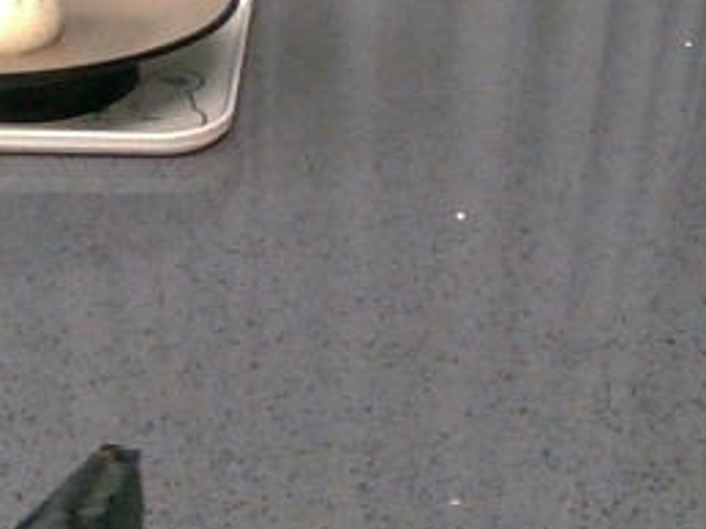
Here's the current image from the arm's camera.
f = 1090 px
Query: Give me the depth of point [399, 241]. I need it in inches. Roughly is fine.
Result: 18
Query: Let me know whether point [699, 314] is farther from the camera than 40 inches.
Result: No.
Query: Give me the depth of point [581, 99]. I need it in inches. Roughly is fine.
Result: 23
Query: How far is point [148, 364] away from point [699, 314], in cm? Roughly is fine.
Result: 21
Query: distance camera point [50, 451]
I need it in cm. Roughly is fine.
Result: 34
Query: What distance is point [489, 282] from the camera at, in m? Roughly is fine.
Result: 0.43
